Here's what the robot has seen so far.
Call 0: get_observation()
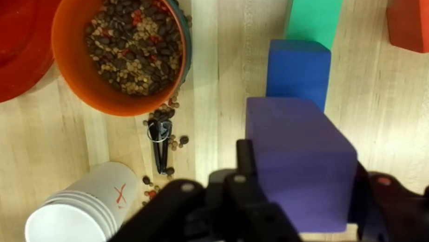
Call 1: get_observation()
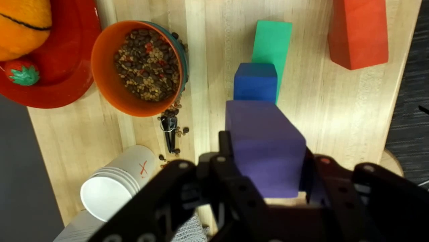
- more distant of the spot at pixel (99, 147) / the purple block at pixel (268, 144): the spot at pixel (99, 147)
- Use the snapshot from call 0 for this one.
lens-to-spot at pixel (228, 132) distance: 382 millimeters
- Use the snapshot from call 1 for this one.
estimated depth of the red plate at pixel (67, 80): 396 millimeters
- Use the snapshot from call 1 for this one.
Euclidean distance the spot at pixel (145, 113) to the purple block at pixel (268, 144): 234 millimeters
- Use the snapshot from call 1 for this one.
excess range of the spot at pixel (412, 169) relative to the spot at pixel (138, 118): 1013 millimeters
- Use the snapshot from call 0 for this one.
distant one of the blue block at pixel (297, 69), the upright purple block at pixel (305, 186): the blue block
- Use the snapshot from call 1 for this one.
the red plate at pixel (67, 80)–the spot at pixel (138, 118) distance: 125 millimeters
